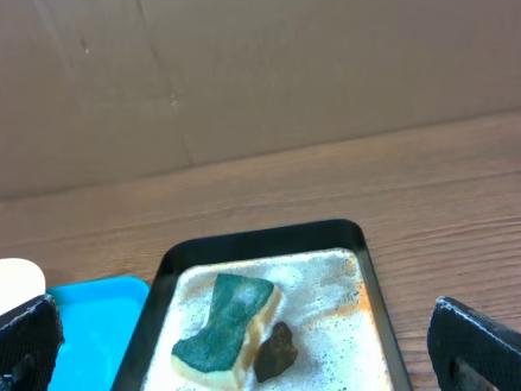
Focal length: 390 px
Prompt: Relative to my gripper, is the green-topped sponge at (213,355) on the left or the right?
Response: Left

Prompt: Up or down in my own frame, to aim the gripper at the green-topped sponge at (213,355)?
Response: Down

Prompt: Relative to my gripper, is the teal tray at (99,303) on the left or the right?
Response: Left

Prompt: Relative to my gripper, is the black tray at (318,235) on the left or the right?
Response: Right

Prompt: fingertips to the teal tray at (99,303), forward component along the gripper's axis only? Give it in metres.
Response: 0.226 metres

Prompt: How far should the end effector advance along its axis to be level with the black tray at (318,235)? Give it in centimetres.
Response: 23.8 centimetres

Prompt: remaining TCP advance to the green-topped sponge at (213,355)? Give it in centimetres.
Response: 11.8 centimetres

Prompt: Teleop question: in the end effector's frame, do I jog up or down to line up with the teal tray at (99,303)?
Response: Down

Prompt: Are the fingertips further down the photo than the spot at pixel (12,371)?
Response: No

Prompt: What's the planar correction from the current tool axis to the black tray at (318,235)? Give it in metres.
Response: 0.071 metres right, 0.133 metres down

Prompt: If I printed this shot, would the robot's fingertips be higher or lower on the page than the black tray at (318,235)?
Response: Lower

